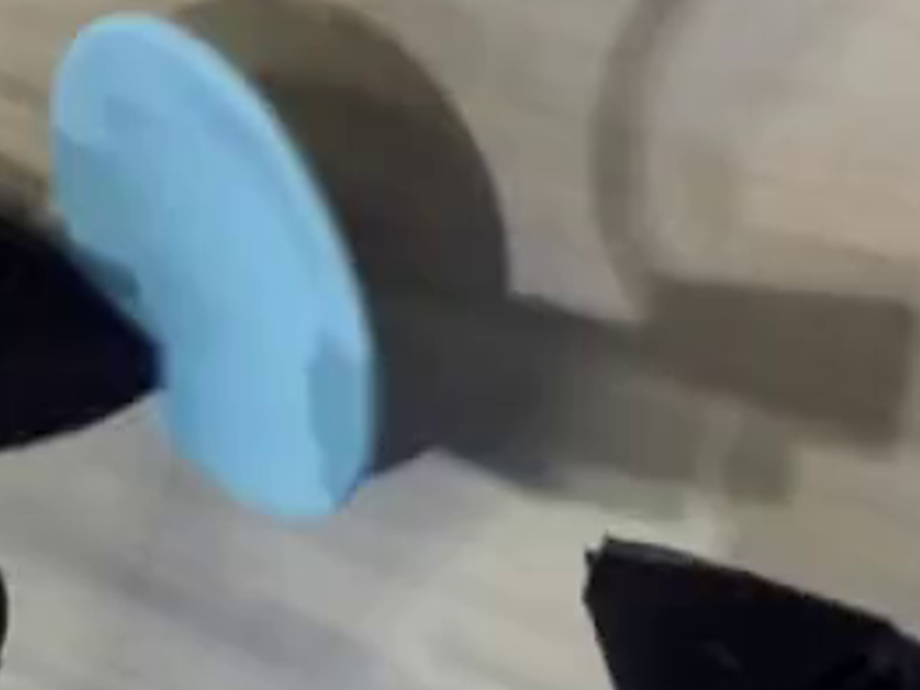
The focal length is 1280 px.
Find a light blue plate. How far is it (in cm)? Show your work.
Location: (190, 204)
Edge pixels: (98, 23), (342, 504)
Span in pixels = √((342 - 98)² + (504 - 23)²) = 539 px
Actual span ≈ 11.2 cm
Distance = focal length × actual span / span in pixels = 1280 × 11.2 / 539 = 26.6 cm
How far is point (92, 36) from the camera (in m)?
0.266
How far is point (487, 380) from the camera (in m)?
0.284
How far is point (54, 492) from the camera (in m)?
0.367
